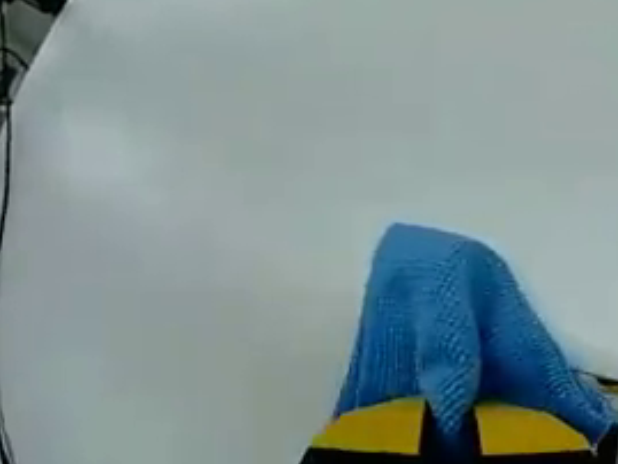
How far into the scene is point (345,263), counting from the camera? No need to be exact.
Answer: around 17 cm
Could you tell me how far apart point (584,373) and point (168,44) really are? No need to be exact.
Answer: around 29 cm
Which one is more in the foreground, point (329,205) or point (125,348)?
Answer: point (329,205)
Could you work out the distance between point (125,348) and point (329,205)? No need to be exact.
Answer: around 13 cm
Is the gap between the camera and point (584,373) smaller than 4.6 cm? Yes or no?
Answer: no
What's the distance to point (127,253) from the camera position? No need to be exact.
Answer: around 24 cm
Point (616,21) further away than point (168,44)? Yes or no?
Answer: no
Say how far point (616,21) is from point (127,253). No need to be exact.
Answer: around 25 cm
